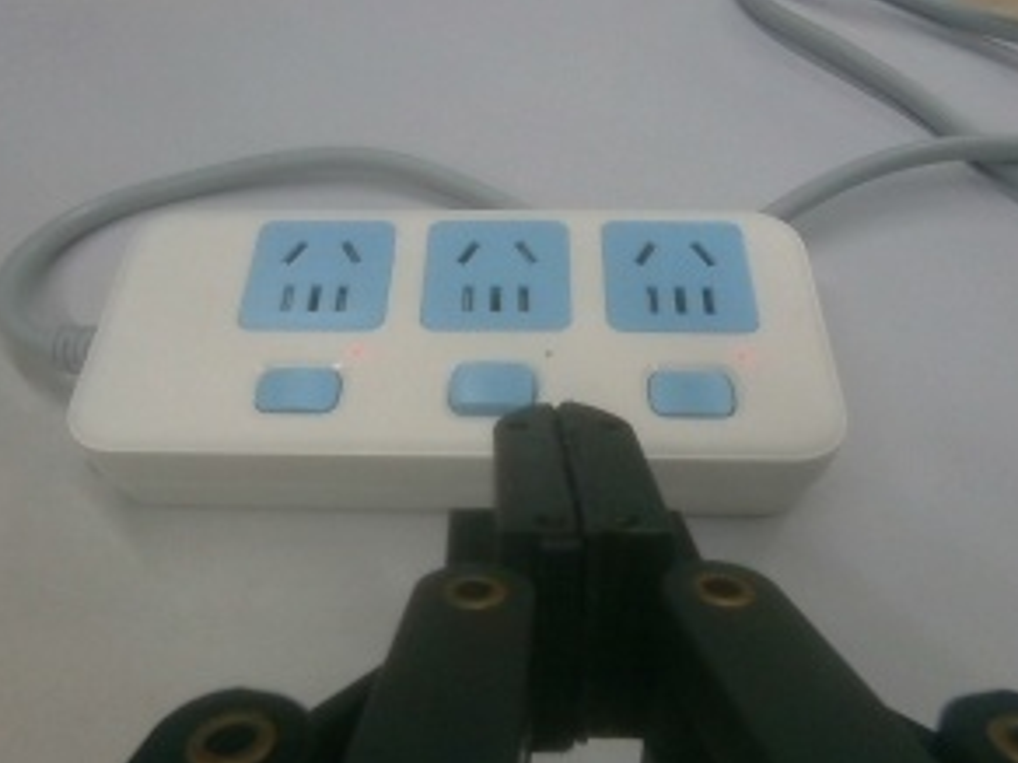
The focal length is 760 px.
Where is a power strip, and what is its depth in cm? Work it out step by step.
Location: (323, 341)
Edges: (89, 355), (831, 364)
Span in pixels = sqrt((831 - 89)^2 + (364 - 355)^2) = 742 px
Real span: about 16.5 cm
Distance = focal length * real span / span in pixels = 760 * 16.5 / 742 = 16.9 cm
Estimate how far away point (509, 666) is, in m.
0.062
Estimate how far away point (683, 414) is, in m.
0.159
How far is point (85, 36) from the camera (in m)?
0.285
